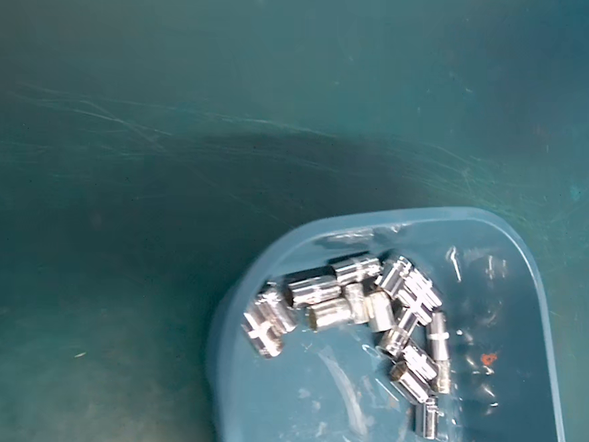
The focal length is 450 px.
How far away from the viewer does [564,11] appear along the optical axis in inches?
12.90

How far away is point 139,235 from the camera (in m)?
0.19

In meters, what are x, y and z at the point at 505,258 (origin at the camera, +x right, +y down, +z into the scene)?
(0.103, 0.017, 0.206)

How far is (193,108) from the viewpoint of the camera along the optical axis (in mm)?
206

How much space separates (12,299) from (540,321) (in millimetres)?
222

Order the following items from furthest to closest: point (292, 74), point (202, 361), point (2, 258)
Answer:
point (292, 74) → point (202, 361) → point (2, 258)

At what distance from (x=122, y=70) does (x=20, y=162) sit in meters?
0.05

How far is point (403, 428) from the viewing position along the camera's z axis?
23.4 centimetres

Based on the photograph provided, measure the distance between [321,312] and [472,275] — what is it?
8.6cm

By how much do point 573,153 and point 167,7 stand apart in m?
0.29

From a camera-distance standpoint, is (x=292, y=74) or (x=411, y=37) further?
(x=411, y=37)

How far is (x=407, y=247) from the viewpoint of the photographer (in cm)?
23.4

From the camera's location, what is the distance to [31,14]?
0.19 m

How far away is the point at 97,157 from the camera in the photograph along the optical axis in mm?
189

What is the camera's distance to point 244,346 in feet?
0.66

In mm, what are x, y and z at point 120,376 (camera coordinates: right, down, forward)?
(-67, 57, 184)

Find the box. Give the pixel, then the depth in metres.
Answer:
(516,380), 0.219 metres

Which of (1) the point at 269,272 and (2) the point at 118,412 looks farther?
(2) the point at 118,412
